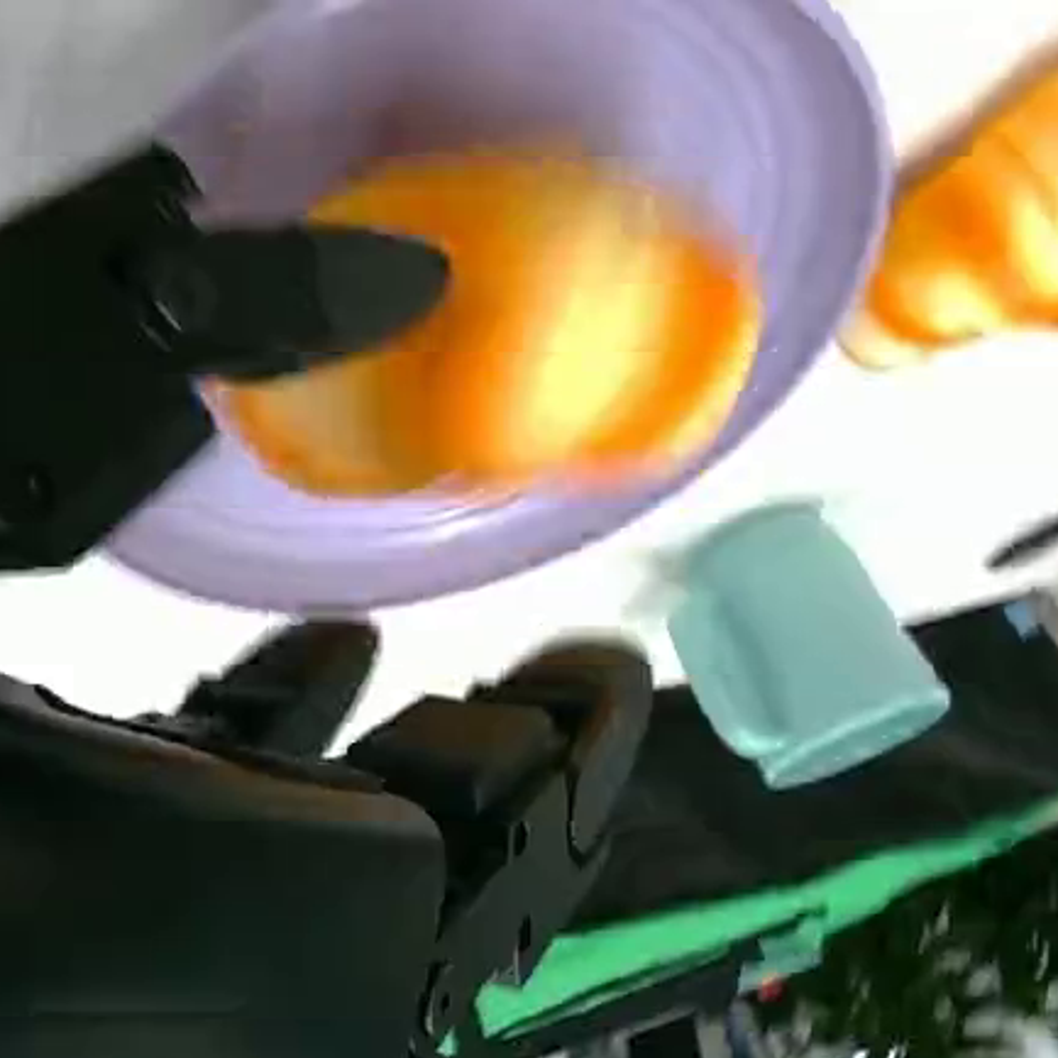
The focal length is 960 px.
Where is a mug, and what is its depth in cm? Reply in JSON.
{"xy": [809, 678], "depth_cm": 35.2}
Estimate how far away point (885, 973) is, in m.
3.913
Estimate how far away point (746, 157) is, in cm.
20.9
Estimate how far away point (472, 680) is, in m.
0.444
